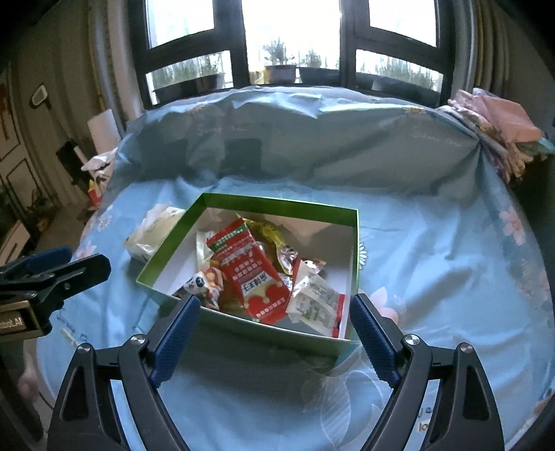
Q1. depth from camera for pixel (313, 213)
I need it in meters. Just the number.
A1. 0.328

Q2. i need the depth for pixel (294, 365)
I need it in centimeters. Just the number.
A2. 21.9

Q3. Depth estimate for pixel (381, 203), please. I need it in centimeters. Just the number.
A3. 41.1

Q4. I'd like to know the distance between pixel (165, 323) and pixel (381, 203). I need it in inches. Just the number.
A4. 17.4

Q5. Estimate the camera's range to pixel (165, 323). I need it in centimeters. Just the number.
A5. 7.9

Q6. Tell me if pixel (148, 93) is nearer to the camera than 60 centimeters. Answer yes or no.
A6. no

